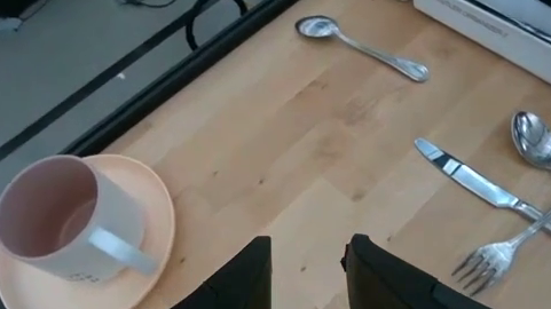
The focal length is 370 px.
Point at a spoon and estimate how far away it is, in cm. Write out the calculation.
Position in the image: (315, 26)
Edge pixels: (299, 19), (428, 72)
Size in the image = sqrt((428 - 299)^2 + (72 - 19)^2) = 139 px
True size: about 17.3 cm
Distance from the camera = focal length * true size / size in the image = 370 * 17.3 / 139 = 46.1 cm
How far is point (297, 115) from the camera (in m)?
0.415
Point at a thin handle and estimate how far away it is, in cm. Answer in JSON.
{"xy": [105, 240], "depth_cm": 28.8}
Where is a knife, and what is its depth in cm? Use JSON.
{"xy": [449, 165], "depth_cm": 36.3}
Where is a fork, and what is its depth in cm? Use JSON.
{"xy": [490, 260], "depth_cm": 31.9}
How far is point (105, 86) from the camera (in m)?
1.677
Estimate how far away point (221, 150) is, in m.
0.407
